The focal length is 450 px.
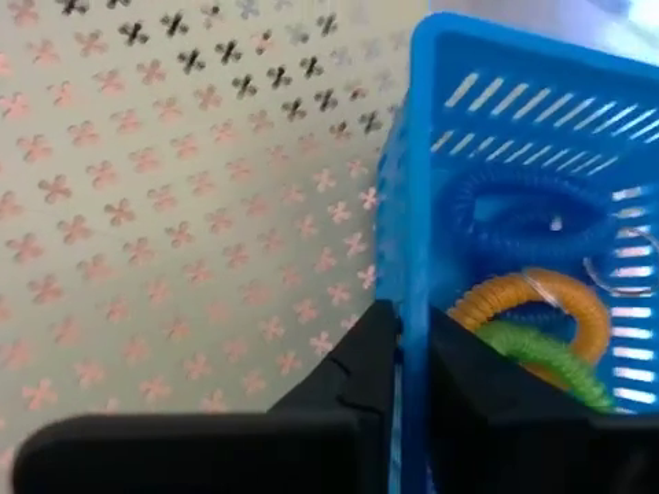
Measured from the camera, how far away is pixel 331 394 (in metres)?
0.062

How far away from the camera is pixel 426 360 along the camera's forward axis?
0.085m

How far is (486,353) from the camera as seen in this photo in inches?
2.91

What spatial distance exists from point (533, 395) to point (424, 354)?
2.7cm

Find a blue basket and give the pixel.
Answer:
(585, 261)

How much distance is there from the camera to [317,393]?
6.3 centimetres

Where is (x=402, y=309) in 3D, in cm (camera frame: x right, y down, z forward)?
(1.5, 1.3, 9.0)

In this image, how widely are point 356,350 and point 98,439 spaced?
0.047 metres

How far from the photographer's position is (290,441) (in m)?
0.034

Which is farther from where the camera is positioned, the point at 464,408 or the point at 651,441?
the point at 464,408

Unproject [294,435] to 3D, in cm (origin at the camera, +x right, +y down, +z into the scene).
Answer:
(-0.3, 1.4, 3.4)

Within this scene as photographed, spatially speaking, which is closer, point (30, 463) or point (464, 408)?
point (30, 463)

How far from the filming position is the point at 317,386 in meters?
0.065

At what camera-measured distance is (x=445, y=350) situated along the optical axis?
0.076m

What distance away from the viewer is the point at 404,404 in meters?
0.084

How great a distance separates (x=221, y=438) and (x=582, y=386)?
14.6 centimetres

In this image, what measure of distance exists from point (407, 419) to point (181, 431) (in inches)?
2.29
